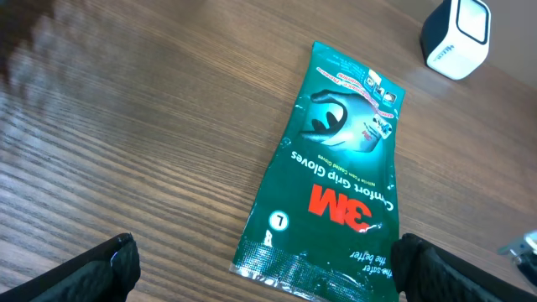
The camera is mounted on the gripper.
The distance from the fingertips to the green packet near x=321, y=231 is 14 cm.
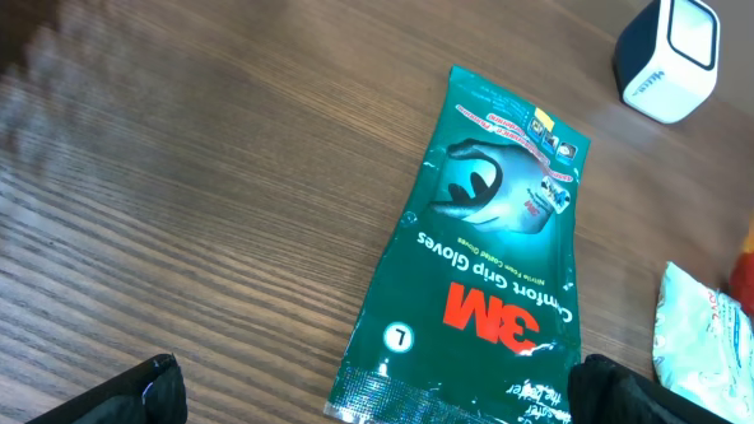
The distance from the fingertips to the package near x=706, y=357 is 29 cm.
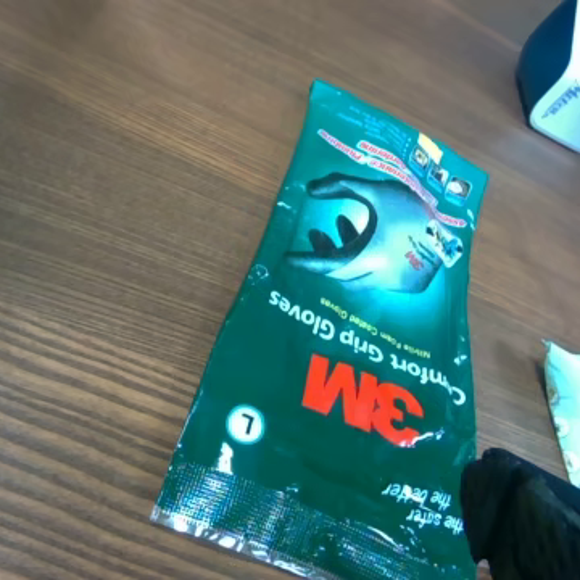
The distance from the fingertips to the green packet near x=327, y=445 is 14 cm.
